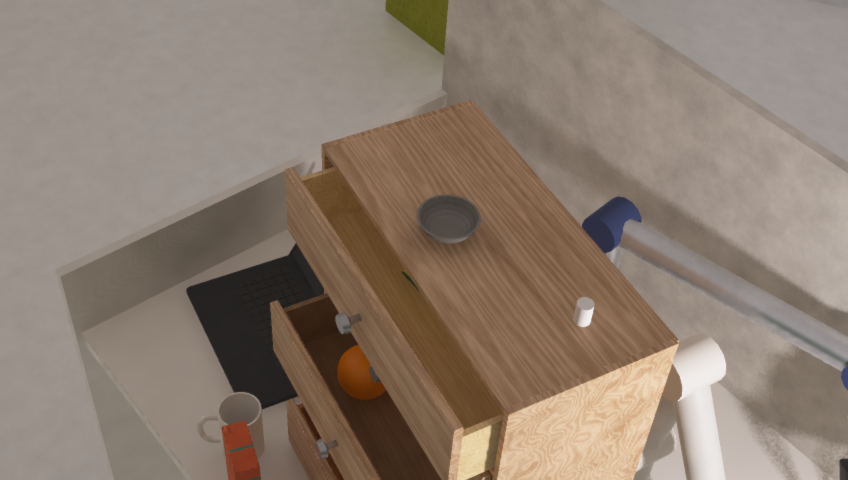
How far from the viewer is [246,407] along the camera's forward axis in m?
1.892

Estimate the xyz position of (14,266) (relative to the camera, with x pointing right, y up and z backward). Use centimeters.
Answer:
(-123.1, -8.0, -338.7)

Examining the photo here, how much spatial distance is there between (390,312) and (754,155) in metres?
0.668

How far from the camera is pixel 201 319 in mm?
2097

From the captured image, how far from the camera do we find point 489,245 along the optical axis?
1.395 m

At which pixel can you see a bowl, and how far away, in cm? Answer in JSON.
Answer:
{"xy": [448, 218], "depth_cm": 141.9}

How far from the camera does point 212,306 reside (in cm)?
212.1

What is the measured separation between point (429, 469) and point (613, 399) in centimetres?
38.4

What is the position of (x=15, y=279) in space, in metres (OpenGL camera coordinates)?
(-1.215, -0.117, -3.351)

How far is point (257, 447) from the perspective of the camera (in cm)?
188.0

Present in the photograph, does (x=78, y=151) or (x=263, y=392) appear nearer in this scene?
(x=263, y=392)

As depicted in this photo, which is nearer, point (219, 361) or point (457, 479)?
point (457, 479)

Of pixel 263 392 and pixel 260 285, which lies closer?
pixel 263 392

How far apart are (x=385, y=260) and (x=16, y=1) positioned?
3.327 m

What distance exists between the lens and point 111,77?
404.5cm

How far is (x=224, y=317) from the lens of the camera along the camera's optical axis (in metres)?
2.103

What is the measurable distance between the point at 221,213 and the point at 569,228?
0.908 m

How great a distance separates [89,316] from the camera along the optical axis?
2.064 m
